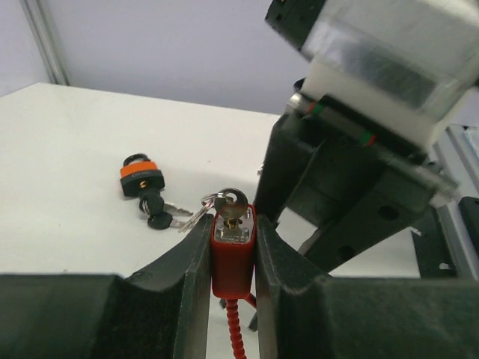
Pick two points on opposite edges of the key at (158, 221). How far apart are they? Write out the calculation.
True span ≈ 3.2 cm
Edges: (147, 221), (179, 221)
Span in pixels = 179 − 147 = 32 px
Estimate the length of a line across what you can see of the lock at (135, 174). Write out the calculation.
True span ≈ 4.1 cm
Edges: (120, 179), (158, 169)
Span in pixels = √((158 − 120)² + (179 − 169)²) = 39 px
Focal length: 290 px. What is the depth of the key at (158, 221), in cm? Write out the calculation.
Depth = focal length × true span / span in pixels = 290 × 3.2 / 32 = 29.0 cm
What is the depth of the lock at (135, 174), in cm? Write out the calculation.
Depth = focal length × true span / span in pixels = 290 × 4.1 / 39 = 30.5 cm
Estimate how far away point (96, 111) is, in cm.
50.6
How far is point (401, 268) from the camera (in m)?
0.257
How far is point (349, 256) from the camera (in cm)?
13.9
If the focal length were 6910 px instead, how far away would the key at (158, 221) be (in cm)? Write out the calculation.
Depth = focal length × true span / span in pixels = 6910 × 3.2 / 32 = 691.0 cm
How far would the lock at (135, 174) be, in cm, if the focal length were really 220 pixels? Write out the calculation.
Depth = focal length × true span / span in pixels = 220 × 4.1 / 39 = 23.1 cm
